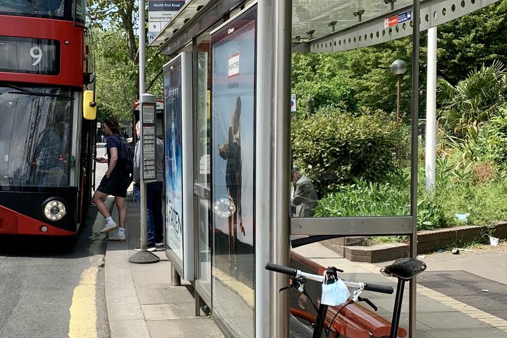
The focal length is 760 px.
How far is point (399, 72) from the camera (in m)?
4.562
